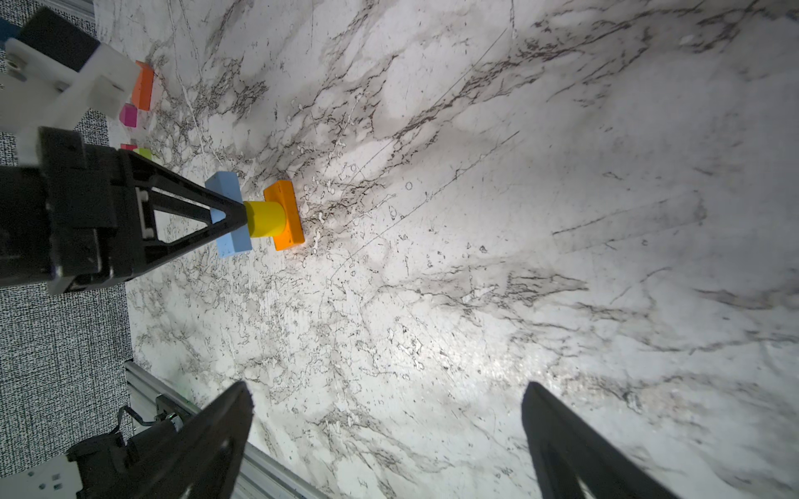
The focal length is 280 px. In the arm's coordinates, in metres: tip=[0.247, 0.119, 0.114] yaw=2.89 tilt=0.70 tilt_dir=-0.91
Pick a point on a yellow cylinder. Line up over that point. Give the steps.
Yellow cylinder: at (264, 212)
Spot straight below the gripper: (473, 314)
Gap right in the picture ≈ -0.169 m
Gap up in the picture ≈ 0.065 m
Picture right, in the arm's axes = (cos(yaw), sin(yaw)) = (cos(2.89), sin(2.89)) = (-0.969, 0.249)
Picture up, in the arm's axes = (-sin(yaw), cos(yaw)) = (-0.249, -0.969)
Move = gap right × picture right + gap up × picture up = -0.169 × (-0.969, 0.249) + 0.065 × (-0.249, -0.969) = (0.148, -0.105) m
Target = tip + move = (0.247, 0.119) + (0.148, -0.105) = (0.395, 0.014) m
Distance to move = √(0.148² + (-0.105)²) = 0.181 m
Already lined up (within 0.02 m)? 0.181 ≥ 0.02, so no
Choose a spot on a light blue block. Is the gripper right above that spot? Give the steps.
Light blue block: at (234, 243)
Spot straight below the gripper: (473, 314)
Gap right in the picture ≈ -0.165 m
Gap up in the picture ≈ 0.041 m
Picture right, in the arm's axes = (cos(yaw), sin(yaw)) = (cos(2.89), sin(2.89)) = (-0.969, 0.249)
Picture up, in the arm's axes = (-sin(yaw), cos(yaw)) = (-0.249, -0.969)
Move = gap right × picture right + gap up × picture up = -0.165 × (-0.969, 0.249) + 0.041 × (-0.249, -0.969) = (0.150, -0.081) m
Target = tip + move = (0.247, 0.119) + (0.150, -0.081) = (0.397, 0.038) m
Distance to move = √(0.150² + (-0.081)²) = 0.170 m
Lined up (within 0.02 m)? 0.170 ≥ 0.02, so no
